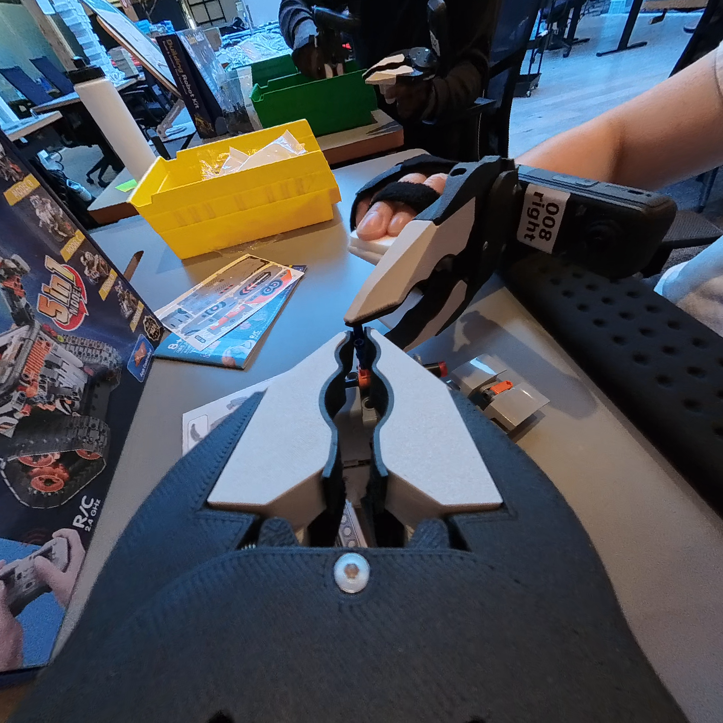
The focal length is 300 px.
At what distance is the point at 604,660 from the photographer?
43 millimetres

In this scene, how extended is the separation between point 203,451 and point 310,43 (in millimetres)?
978

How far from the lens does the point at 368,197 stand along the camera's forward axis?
0.213 m

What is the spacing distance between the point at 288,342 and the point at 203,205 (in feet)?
0.909

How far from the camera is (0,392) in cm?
19.2

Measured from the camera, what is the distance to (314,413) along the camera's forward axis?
87 millimetres

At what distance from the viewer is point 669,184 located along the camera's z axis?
33.4cm

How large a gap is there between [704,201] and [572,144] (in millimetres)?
1754

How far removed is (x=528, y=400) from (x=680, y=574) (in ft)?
0.393

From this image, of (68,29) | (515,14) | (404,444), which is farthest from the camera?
(68,29)

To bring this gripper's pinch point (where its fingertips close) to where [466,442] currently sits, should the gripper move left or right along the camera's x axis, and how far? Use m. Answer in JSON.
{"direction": "right", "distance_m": 0.028}

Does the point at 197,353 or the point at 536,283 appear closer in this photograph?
the point at 536,283

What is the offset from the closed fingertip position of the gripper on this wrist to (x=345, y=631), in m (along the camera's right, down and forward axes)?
(-0.002, 0.053, -0.109)

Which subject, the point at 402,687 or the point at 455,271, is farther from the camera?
the point at 455,271

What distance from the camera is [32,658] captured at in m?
0.180

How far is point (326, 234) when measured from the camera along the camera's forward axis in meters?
0.482

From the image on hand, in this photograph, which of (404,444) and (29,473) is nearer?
(404,444)

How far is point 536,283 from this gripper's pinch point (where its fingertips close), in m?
0.245

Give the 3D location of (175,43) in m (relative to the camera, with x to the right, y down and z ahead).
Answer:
(-0.489, -0.836, 0.798)

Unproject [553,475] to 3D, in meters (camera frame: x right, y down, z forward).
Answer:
(0.133, 0.079, 0.211)

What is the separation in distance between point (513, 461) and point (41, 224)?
0.370 metres

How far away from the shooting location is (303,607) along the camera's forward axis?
0.046m

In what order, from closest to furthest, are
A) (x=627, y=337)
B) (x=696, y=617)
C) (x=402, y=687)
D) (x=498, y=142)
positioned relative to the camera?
(x=402, y=687) → (x=696, y=617) → (x=627, y=337) → (x=498, y=142)

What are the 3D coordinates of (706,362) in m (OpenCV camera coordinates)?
(0.254, 0.001, 0.223)

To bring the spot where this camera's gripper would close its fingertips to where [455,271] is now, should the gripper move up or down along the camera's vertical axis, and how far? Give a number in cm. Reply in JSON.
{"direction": "up", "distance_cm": 4.9}

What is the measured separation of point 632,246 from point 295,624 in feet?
0.735

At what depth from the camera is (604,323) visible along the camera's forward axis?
0.263 m
